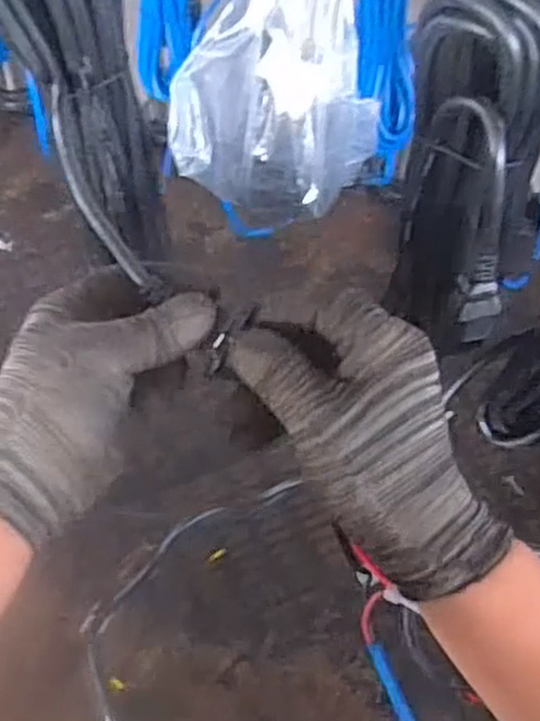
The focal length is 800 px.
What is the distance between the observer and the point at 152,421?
36.01 inches

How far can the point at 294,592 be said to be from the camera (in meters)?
0.865

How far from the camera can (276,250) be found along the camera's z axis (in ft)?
3.960

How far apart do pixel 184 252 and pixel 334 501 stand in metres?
0.858

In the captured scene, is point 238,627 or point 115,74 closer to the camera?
point 115,74

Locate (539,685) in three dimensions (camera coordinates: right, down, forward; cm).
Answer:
(11.5, 14.0, 34.6)

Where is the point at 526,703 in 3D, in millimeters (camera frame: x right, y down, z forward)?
(112, 151, 353)

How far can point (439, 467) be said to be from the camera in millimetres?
368

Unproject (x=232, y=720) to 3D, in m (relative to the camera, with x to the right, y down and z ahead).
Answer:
(-0.036, 0.350, 0.761)

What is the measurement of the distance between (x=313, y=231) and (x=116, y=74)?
2.508 ft

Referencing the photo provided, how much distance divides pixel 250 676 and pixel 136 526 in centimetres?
21.0

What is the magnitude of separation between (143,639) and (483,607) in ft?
1.784

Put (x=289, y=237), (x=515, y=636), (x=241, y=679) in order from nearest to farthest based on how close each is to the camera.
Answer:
(x=515, y=636)
(x=241, y=679)
(x=289, y=237)

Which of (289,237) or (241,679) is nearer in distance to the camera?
(241,679)

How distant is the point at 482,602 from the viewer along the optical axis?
0.356 m

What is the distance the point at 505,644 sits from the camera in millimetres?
353

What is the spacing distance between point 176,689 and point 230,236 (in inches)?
26.33

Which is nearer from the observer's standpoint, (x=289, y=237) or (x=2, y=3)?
(x=2, y=3)

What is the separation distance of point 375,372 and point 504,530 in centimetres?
9.3

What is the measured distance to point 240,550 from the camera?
863 mm

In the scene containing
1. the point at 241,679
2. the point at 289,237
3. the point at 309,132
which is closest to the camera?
the point at 309,132

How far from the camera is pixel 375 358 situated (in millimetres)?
371

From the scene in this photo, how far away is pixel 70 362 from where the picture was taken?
35.3cm
